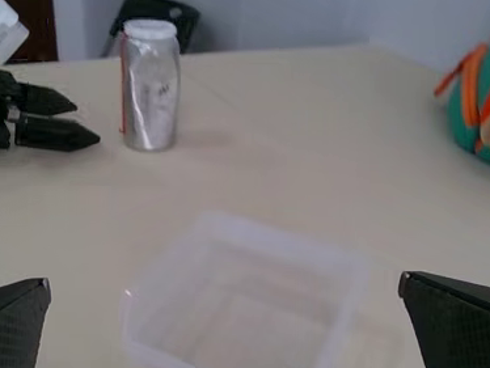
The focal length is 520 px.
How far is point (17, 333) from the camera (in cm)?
8.3
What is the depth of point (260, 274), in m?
0.34
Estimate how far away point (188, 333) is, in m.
0.29
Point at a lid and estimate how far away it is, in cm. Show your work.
Location: (138, 29)
Edges: (125, 30), (176, 30)
Span in pixels = 176 - 125 = 51 px
True span ≈ 4.4 cm
Distance from the camera = focal length × true span / span in pixels = 520 × 4.4 / 51 = 44.9 cm
